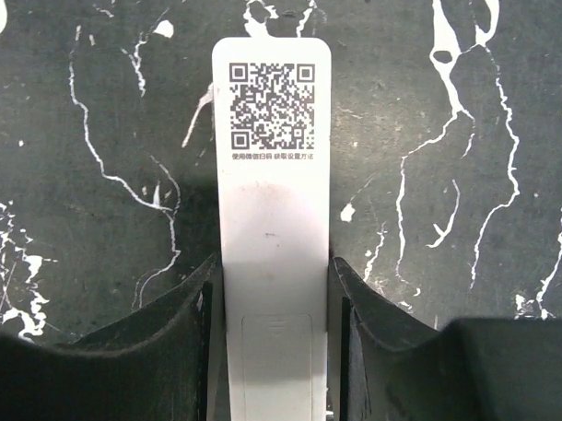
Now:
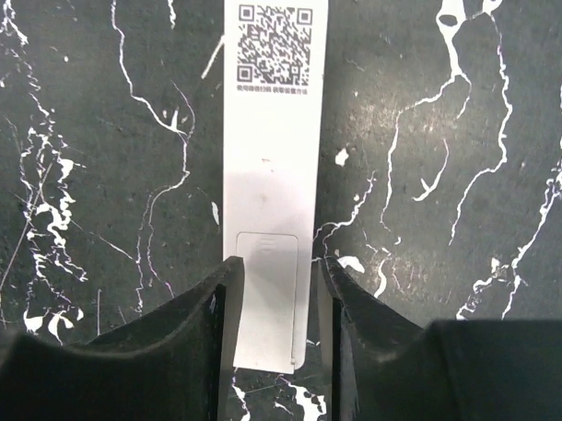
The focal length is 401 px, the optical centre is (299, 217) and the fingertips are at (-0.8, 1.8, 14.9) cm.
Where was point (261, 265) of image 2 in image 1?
[272, 350]
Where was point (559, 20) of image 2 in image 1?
[554, 45]
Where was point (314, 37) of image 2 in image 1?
[318, 95]
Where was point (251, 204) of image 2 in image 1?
[255, 285]
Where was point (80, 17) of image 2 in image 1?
[33, 94]
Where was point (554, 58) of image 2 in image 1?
[553, 84]
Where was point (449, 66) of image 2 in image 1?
[449, 104]
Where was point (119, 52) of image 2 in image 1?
[83, 129]
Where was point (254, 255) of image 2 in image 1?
[263, 340]
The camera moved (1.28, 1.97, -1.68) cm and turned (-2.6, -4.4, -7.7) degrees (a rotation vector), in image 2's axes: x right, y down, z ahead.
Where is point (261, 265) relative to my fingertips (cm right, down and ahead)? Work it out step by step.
In image 1: (272, 350)
Lens distortion: small
With the camera's turn undone = (272, 350) rotated by (2.6, 4.4, 7.7) degrees = (287, 327)
Disparity in y = 327 - 265 = 62 px
Pixels from centre = 327 - 217 = 110 px
Depth = (focal length · move down - pixels from centre · move ahead) / disparity = (401 · 1.97 - 110 · (-1.68)) / 62 = (789.97 - (-184.8)) / 62 = 974.77 / 62 = 15.7 cm
Right of the camera = (x - centre x) · depth / focal length = (261 - 299) · 15.7 / 401 = -1.5 cm
Down from the camera = (y - centre y) · depth / focal length = (265 - 217) · 15.7 / 401 = 1.9 cm
From the fingertips = (right, down, depth) - fingertips = (-1.5, 1.9, 15.7) - (-0.8, 1.8, 14.9) = (-0.7, 0.1, 0.8) cm
Between the fingers? yes
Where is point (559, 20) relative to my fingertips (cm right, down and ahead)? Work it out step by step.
In image 1: (554, 45)
Lens distortion: small
With the camera's turn undone = (554, 45) rotated by (2.6, 4.4, 7.7) degrees = (629, 53)
Disparity in x = 629 - 559 = 70 px
Pixels from centre = 629 - 299 = 330 px
Depth = (focal length · move right - pixels from centre · move ahead) / disparity = (401 · 1.28 - 330 · (-1.68)) / 70 = (513.28 - (-554.4)) / 70 = 1067.68 / 70 = 15.3 cm
Right of the camera ≈ 10.1 cm
Down from the camera ≈ -7.6 cm
From the fingertips = (right, down, depth) - fingertips = (10.1, -7.6, 15.3) - (-0.8, 1.8, 14.9) = (10.9, -9.4, 0.4) cm
Between the fingers? no
